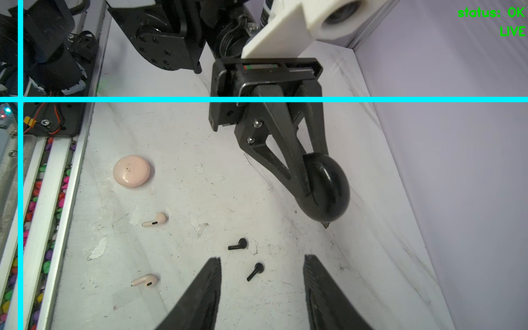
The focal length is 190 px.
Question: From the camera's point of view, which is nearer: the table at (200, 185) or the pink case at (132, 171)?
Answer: The pink case.

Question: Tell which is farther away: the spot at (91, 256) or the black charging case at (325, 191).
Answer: The spot at (91, 256).

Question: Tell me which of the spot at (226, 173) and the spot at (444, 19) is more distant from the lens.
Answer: The spot at (444, 19).

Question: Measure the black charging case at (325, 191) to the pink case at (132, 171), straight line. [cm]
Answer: Approx. 29.9 centimeters.

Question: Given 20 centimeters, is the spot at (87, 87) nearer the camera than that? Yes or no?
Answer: No.

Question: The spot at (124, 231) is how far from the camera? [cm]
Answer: Approx. 28.1 centimeters.

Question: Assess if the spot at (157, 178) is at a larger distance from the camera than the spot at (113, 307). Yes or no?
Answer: Yes.

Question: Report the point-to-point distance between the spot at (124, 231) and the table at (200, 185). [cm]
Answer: Approx. 12.6 centimeters.

